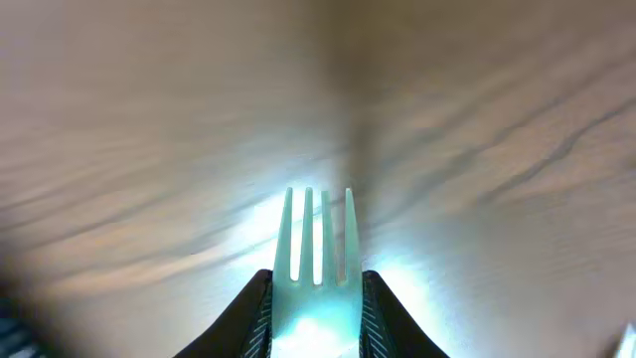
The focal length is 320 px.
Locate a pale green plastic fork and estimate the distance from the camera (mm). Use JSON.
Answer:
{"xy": [317, 306], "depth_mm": 88}

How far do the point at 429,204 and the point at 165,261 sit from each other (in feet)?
0.547

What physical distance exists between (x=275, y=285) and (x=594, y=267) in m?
0.186

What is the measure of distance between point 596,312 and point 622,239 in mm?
49

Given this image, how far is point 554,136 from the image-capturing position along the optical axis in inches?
6.07

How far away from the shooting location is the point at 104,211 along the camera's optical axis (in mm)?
200

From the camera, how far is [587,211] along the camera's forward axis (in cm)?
16.5

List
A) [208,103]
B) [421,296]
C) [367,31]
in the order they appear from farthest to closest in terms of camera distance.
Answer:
[421,296] → [208,103] → [367,31]

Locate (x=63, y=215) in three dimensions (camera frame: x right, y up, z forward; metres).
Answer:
(-0.161, -0.024, 0.205)

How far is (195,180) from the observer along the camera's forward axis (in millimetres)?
185

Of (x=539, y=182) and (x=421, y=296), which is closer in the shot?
(x=539, y=182)

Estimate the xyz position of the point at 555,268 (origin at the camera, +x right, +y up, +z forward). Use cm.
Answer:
(13.4, -5.0, 17.8)

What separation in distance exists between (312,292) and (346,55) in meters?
0.111

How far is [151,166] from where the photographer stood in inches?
7.28

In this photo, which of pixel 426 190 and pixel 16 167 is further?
pixel 16 167

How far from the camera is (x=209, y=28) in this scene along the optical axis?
0.155 meters

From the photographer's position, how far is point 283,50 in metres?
0.155

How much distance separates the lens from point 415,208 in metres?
0.175
